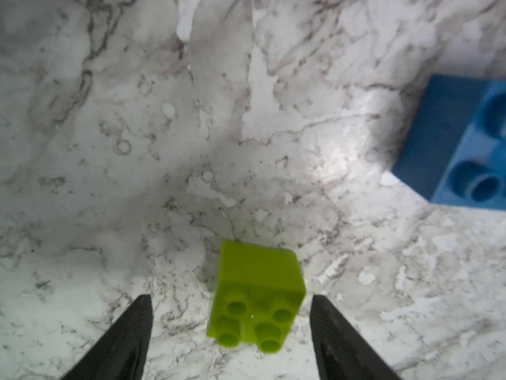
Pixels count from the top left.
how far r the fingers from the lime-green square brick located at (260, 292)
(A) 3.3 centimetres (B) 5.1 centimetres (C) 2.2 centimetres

(C)

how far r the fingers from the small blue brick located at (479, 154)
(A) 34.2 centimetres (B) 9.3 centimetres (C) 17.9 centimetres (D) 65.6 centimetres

(B)

